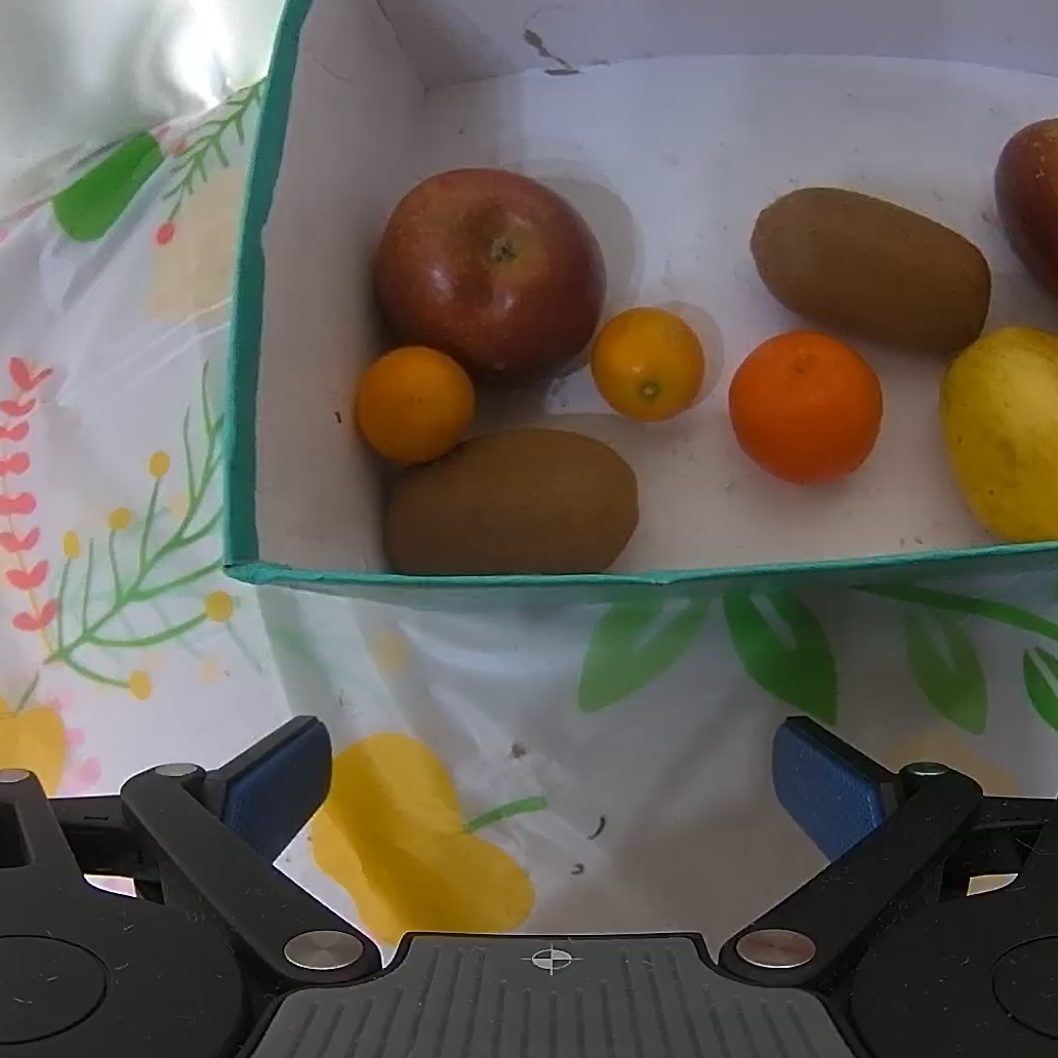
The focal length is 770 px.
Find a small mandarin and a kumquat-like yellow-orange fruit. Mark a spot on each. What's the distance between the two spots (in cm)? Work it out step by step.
Small mandarin: at (414, 404), depth ≈ 19.2 cm
Kumquat-like yellow-orange fruit: at (647, 363), depth ≈ 20.3 cm
Difference in the image plane ≈ 6.2 cm
Depth difference = 20.3 - 19.2 = 1.1 cm
Total distance = √(difference in the image plane² + depth difference²) = √(6.2² + 1.1²) = 6.3 cm
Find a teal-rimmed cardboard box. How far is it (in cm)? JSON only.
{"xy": [245, 440], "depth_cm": 13.9}
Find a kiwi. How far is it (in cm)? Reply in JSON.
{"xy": [512, 503], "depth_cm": 19.3}
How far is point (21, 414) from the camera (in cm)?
27.2
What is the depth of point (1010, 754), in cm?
19.9
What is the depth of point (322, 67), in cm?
17.2
